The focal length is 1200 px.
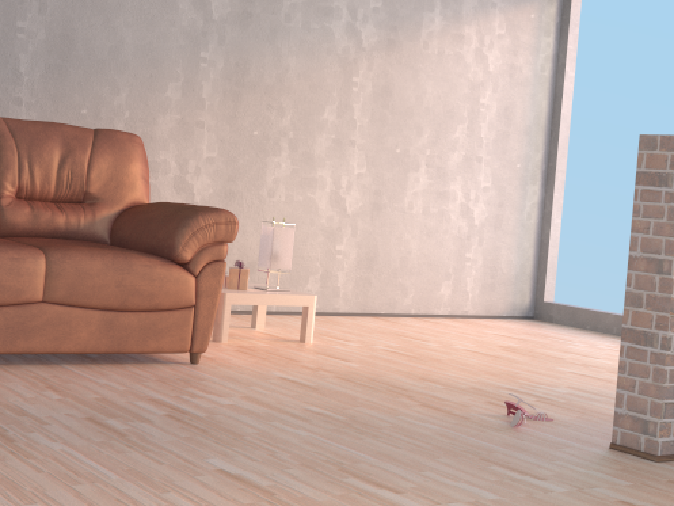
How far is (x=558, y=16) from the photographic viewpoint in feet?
27.4

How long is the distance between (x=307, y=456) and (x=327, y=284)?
3.98 meters

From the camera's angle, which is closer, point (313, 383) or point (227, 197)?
point (313, 383)

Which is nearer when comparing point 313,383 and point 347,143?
point 313,383

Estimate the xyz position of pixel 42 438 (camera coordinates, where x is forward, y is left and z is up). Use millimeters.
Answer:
(3486, 822, -518)

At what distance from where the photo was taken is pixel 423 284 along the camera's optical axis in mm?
7911

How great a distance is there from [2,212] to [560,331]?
155 inches

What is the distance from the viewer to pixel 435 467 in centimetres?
352

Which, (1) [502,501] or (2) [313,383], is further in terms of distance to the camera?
(2) [313,383]

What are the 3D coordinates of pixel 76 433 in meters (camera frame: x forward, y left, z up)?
(3.59, 0.75, -0.52)

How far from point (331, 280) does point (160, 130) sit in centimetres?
147

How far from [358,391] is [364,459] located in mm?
1197

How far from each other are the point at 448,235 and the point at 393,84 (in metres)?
1.09

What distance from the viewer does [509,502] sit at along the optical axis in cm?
317

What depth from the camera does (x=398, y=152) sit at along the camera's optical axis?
7.69 metres

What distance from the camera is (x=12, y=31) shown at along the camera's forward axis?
626cm

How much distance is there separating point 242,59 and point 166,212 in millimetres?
2025

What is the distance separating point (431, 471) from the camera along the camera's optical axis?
11.4 feet

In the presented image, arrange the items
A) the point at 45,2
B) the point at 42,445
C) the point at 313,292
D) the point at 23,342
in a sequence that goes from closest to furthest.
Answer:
the point at 42,445, the point at 23,342, the point at 45,2, the point at 313,292

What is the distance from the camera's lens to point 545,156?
8414 mm

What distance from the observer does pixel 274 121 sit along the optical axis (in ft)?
23.5

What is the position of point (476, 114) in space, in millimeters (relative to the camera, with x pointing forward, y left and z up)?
(8025, -941, 931)

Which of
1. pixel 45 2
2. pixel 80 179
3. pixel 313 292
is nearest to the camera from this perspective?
pixel 80 179
